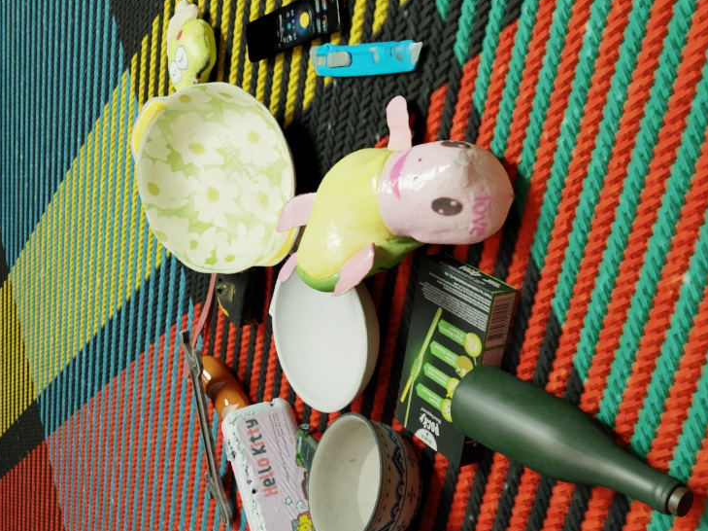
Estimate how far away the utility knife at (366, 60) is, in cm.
76.6
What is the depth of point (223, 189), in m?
0.871
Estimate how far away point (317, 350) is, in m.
0.798
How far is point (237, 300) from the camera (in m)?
0.953
